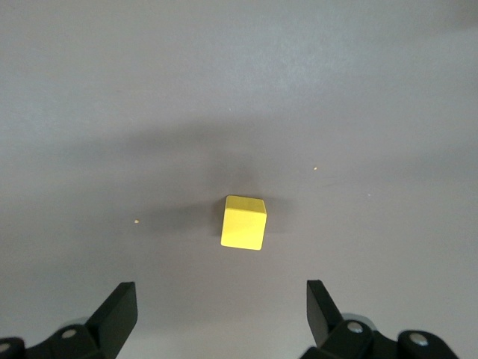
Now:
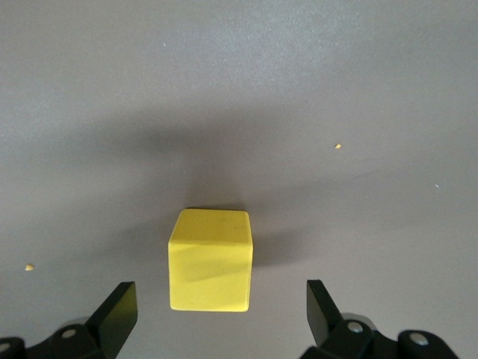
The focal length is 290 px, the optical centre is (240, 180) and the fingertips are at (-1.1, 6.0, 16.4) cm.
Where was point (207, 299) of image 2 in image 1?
[240, 241]
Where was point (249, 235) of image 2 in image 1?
[264, 211]
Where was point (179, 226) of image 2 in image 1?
[228, 202]
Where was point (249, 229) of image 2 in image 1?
[265, 209]
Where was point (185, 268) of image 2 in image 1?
[231, 223]
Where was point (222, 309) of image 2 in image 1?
[247, 247]
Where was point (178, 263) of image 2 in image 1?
[228, 220]
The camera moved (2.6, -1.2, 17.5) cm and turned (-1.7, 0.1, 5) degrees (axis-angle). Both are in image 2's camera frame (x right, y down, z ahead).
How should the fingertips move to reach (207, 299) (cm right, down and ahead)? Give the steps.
In image 1: (240, 241)
Lens distortion: small
Without the rotation = (240, 241) rotated by (1.7, -0.1, -5) degrees = (244, 232)
Disparity in y = 232 − 299 = -67 px
Pixels from centre = 232 − 180 = 52 px
Depth = (focal length × move down − pixels from centre × move ahead) / disparity = (290 × (-1.2) − 52 × 17.5) / (-67) = (-348 − 910) / (-67) = -1258 / (-67) = 18.8 cm
Right of the camera = (x − centre x) × depth / focal length = (207 − 240) × 18.8 / 290 = -2.1 cm
Down from the camera = (y − centre y) × depth / focal length = (299 − 180) × 18.8 / 290 = 7.7 cm
Offset = (right, down, depth) − fingertips = (-2.1, 7.7, 18.8) − (-1.1, 6.0, 16.4) = (-1.0, 1.7, 2.4) cm
Would the fingertips close on that exact spot? no
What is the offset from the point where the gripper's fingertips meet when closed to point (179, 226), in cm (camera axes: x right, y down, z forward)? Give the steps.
In image 1: (228, 202)
Lens distortion: small
Without the rotation = (228, 202) rotated by (1.7, -0.1, -5) degrees = (229, 194)
Disparity in x = 229 − 179 = 50 px
Pixels from centre = 229 − 240 = -11 px
Depth = (focal length × move right − pixels from centre × move ahead) / disparity = (290 × 2.6 − (-11) × 17.5) / 50 = (754 − (-192.5)) / 50 = 946.5 / 50 = 18.9 cm
Right of the camera = (x − centre x) × depth / focal length = (179 − 240) × 18.9 / 290 = -4.0 cm
Down from the camera = (y − centre y) × depth / focal length = (226 − 180) × 18.9 / 290 = 3.0 cm
Offset = (right, down, depth) − fingertips = (-4.0, 3.0, 18.9) − (-1.1, 6.0, 16.4) = (-2.9, -3.0, 2.5) cm
Would the fingertips close on that exact spot? no
